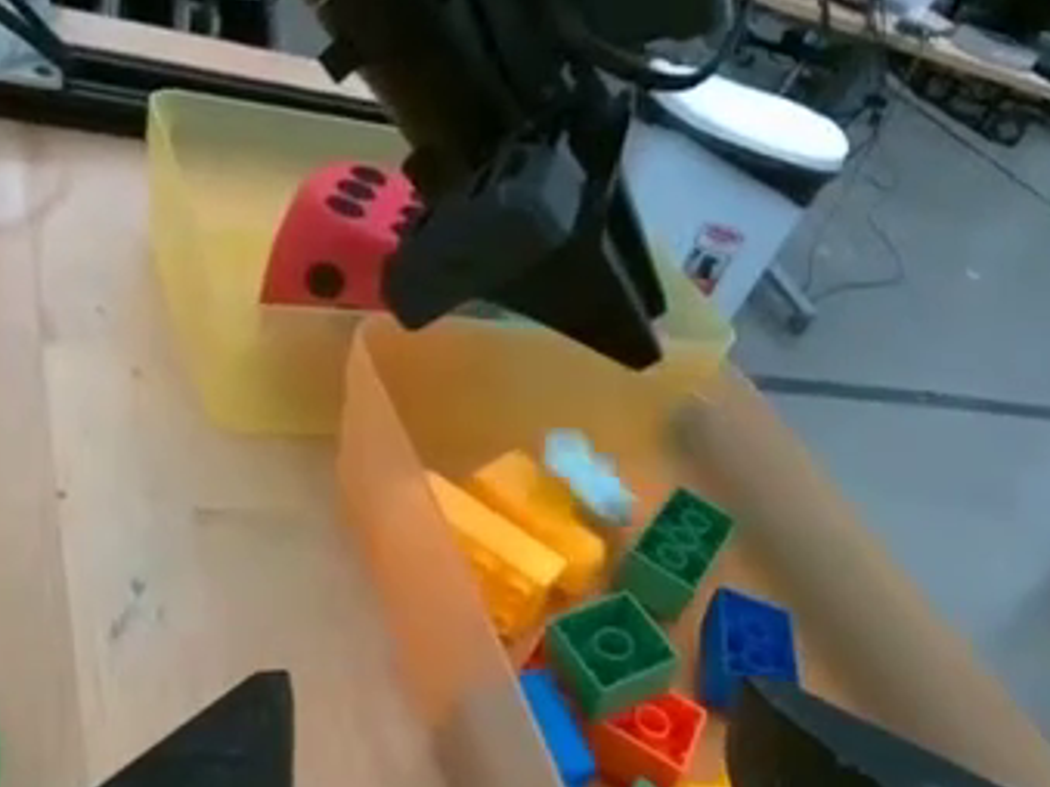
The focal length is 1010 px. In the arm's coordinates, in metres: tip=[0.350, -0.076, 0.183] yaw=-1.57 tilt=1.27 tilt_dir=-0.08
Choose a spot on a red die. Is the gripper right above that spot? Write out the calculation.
Red die: pixel (336, 237)
Going straight down, the gripper lands: below the picture
Offset right in the picture ≈ -0.027 m
Offset up in the picture ≈ 0.320 m
Picture right, in the arm's axes = (cos(yaw), sin(yaw)) = (cos(-1.57), sin(-1.57)) = (0.001, -1.000)
Picture up, in the arm's axes = (-sin(yaw), cos(yaw)) = (1.000, 0.001)
Move = offset right * picture right + offset up * picture up = -0.027 * (0.001, -1.000) + 0.320 * (1.000, 0.001) = (0.320, 0.027) m
Target = tip + move = (0.350, -0.076) + (0.320, 0.027) = (0.670, -0.049) m
Length of the move = sqrt(0.320^2 + 0.027^2) = 0.321 m
Lined up (within 0.02 m)? 0.321 >= 0.02, so no
